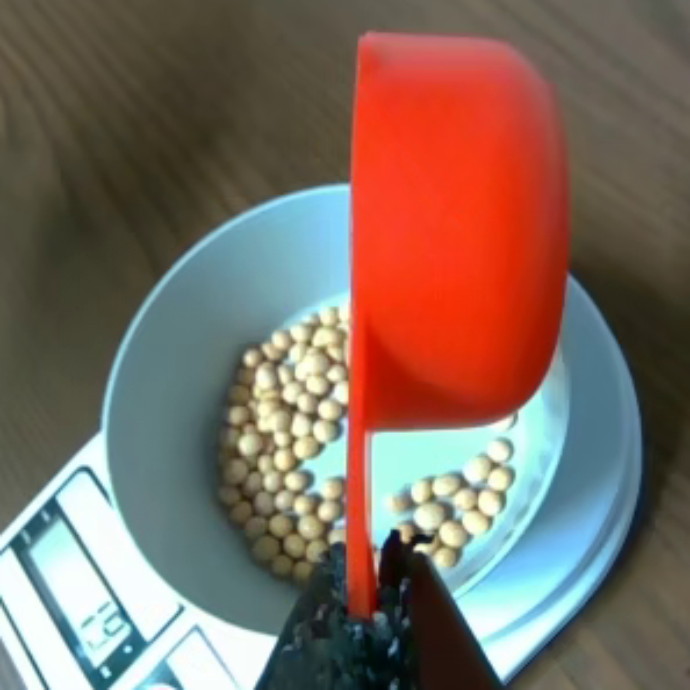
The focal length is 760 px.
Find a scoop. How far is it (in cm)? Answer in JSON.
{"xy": [458, 140], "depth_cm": 10.6}
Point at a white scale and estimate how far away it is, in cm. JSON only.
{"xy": [138, 667], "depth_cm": 23.9}
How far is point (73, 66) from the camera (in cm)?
40.0
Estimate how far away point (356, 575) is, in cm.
8.6
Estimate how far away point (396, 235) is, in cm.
10.2
